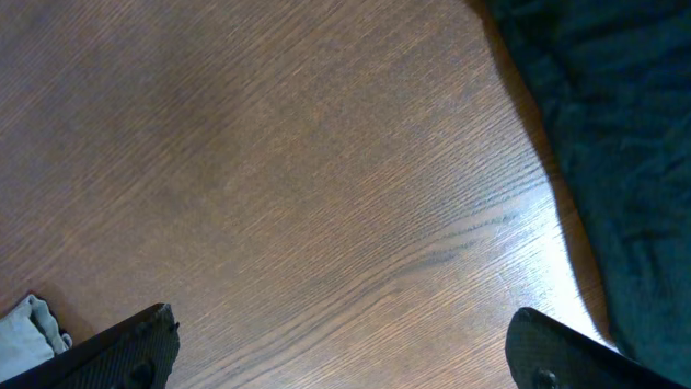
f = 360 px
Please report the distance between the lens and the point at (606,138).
Roughly 21.9 centimeters.
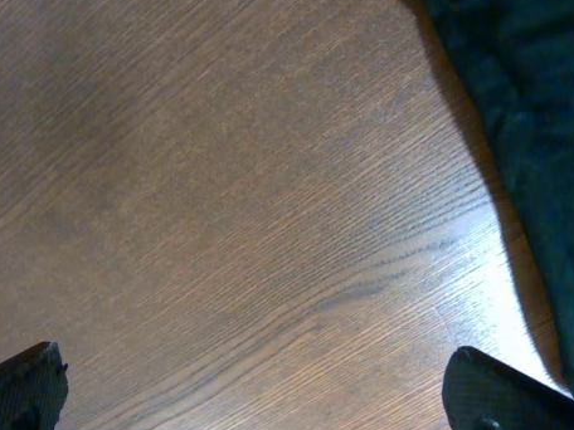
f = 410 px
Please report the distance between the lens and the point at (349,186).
Roughly 25.3 centimeters.
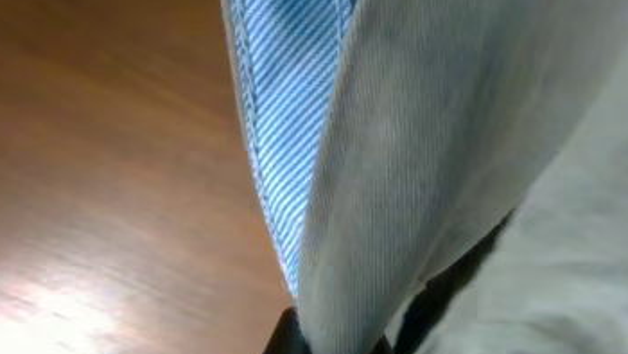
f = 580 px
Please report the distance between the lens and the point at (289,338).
Roughly 8.3 centimeters.
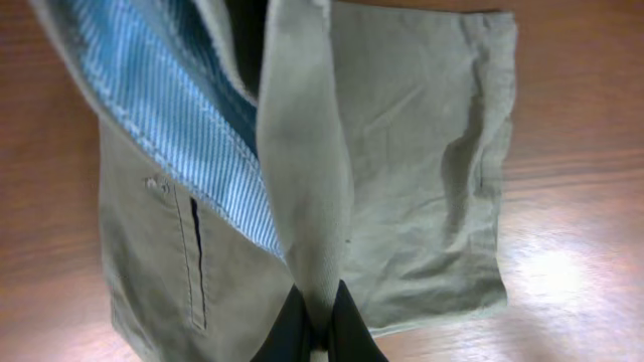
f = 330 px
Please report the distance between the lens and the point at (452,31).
Roughly 26.1 centimeters.
